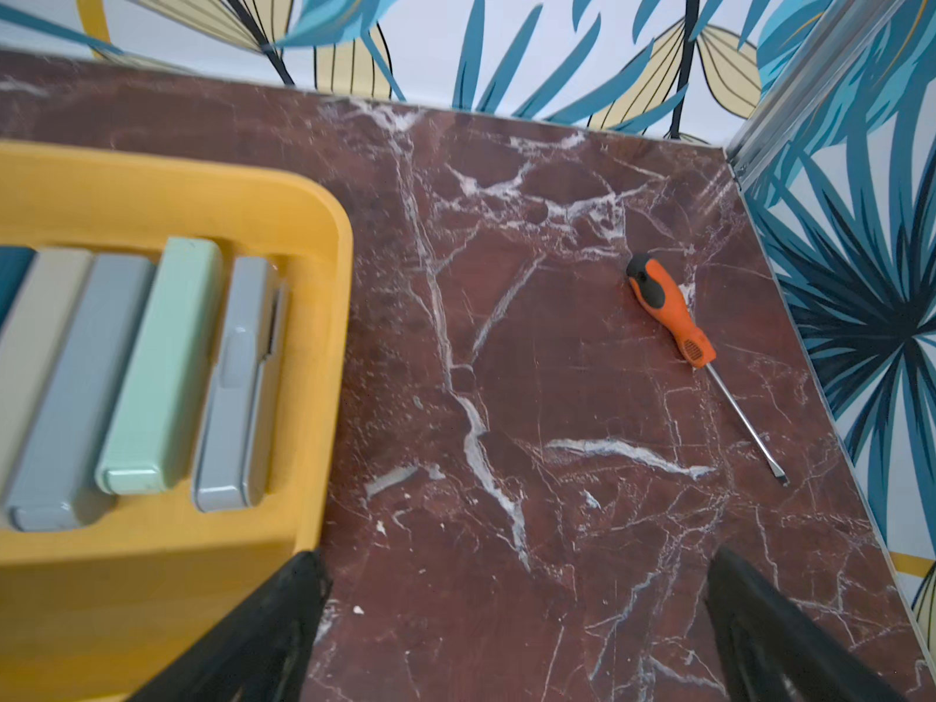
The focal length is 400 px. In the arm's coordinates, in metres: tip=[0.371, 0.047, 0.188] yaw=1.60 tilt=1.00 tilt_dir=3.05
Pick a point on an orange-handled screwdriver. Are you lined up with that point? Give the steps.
Orange-handled screwdriver: at (660, 298)
Going straight down, the gripper lands at: (464, 581)
Gap right in the image ≈ 0.145 m
Gap up in the image ≈ 0.192 m
Image right, in the arm's axes = (cos(yaw), sin(yaw)) = (cos(1.60), sin(1.60)) = (-0.029, 1.000)
Image up, in the arm's axes = (-sin(yaw), cos(yaw)) = (-1.000, -0.029)
Move = gap right × image right + gap up × image up = 0.145 × (-0.029, 1.000) + 0.192 × (-1.000, -0.029) = (-0.196, 0.139) m
New position = tip + move = (0.371, 0.047) + (-0.196, 0.139) = (0.175, 0.186) m
Distance to move = √((-0.196)² + 0.139²) = 0.240 m
Lined up (within 0.02 m)? 0.240 ≥ 0.02, so no
